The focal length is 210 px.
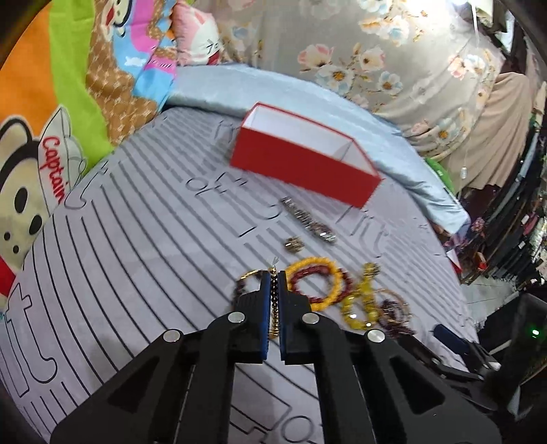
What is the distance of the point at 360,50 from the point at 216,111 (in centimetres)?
99.9

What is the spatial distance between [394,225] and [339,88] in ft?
3.527

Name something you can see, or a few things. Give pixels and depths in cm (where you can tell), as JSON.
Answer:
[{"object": "gold chain", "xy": [274, 301]}, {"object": "red box", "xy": [301, 161], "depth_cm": 28.3}]

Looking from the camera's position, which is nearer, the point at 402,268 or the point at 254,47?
the point at 402,268

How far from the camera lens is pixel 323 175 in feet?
0.977

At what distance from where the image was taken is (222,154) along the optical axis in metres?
0.311

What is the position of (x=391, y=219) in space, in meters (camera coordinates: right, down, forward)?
(0.221, -0.005, 0.352)

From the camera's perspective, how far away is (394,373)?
43 mm

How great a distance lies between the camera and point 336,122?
24.14 inches

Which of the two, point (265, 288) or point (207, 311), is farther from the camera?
point (207, 311)

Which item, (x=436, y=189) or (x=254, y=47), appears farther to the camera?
(x=254, y=47)

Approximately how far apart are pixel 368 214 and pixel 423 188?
1.316 ft

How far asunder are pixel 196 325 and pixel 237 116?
1.423ft

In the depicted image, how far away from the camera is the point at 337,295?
0.650ft

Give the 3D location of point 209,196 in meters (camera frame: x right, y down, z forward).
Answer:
(-0.075, -0.030, 0.238)

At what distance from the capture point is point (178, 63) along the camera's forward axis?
0.630m

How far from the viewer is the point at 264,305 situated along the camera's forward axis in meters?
0.085

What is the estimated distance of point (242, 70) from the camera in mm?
841
